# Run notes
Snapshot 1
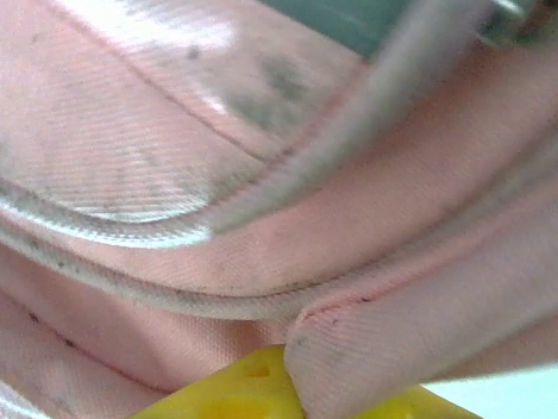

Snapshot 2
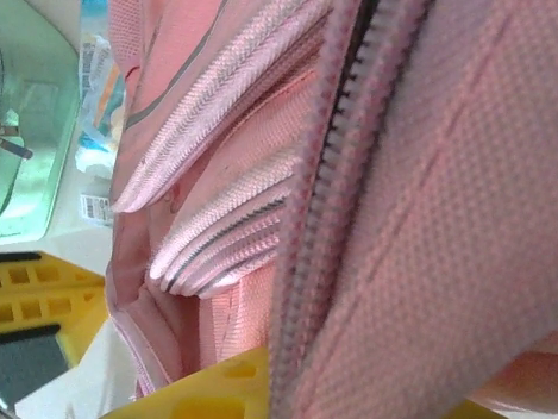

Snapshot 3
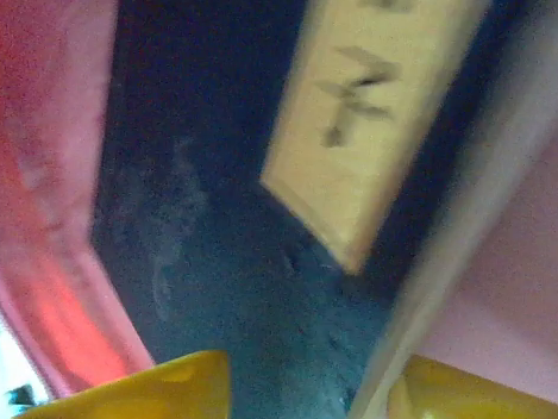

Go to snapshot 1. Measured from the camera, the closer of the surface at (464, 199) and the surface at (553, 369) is the surface at (464, 199).
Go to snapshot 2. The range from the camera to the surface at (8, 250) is 62.6cm.
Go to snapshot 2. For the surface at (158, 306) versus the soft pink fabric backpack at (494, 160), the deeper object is the surface at (158, 306).
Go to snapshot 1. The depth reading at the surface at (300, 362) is 7.7cm.
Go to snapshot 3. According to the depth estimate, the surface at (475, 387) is 7.4cm from the camera.
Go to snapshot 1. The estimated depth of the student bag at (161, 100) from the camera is 8.8cm.
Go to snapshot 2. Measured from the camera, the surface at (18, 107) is 44.9cm away.
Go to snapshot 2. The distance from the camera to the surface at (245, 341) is 9.8cm.
